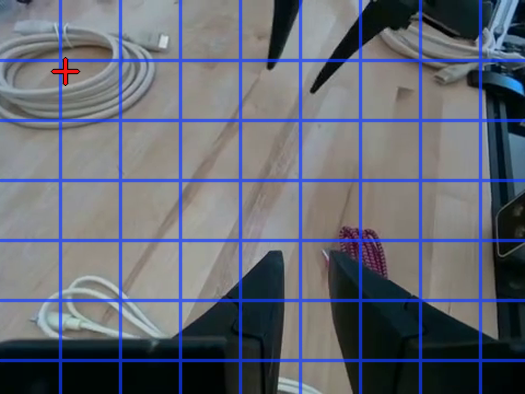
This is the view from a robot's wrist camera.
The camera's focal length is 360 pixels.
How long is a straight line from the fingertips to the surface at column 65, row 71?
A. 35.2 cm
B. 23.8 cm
A
